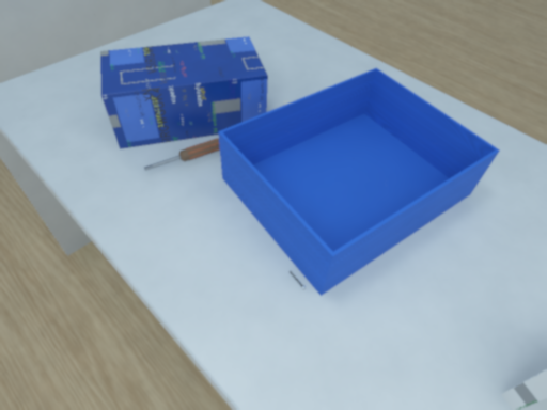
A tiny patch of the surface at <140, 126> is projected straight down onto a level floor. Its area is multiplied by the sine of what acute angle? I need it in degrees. 0 degrees
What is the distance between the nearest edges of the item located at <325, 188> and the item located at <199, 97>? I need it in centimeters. 5.2 centimeters
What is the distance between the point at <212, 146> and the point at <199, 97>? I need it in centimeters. 6.5 centimeters
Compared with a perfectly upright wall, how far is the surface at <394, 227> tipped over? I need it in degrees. 0 degrees
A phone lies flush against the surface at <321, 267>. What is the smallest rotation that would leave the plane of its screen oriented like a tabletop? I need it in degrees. 90 degrees
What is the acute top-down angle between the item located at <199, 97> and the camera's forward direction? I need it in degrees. 71 degrees
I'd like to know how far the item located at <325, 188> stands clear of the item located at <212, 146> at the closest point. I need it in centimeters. 4.2 centimeters
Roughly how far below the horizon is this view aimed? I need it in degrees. 51 degrees
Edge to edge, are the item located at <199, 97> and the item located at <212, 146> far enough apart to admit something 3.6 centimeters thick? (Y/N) N
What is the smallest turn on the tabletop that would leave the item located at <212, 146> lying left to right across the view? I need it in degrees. 30 degrees
